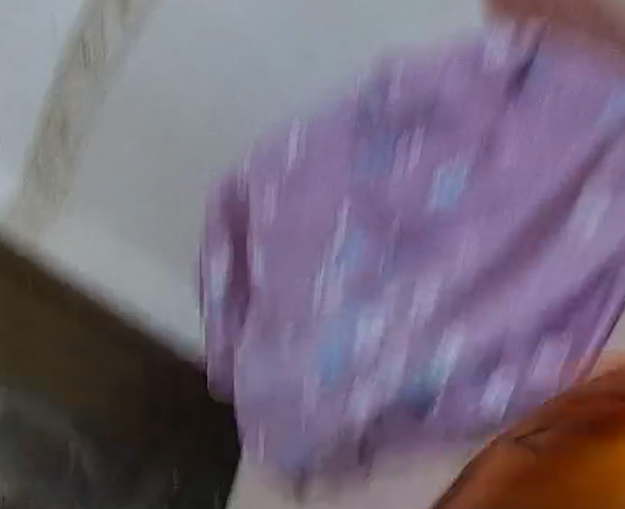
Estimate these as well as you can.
> How much more remote from the camera is the surface at (224, 463) than the surface at (333, 66)? Use millimetres.
Approx. 199 millimeters.
> Need depth of the surface at (127, 11) from the camera. Use millimetres.
Approx. 810 millimeters.
> For this image, determine the depth of the surface at (490, 309). Use millimetres.
Approx. 373 millimeters.
> What is the distance between the camera and the surface at (73, 425)? Use millimetres.
Approx. 877 millimeters.
> Can you estimate how far the surface at (73, 425) is from the surface at (445, 157)? Use millimetres.
Approx. 758 millimeters.
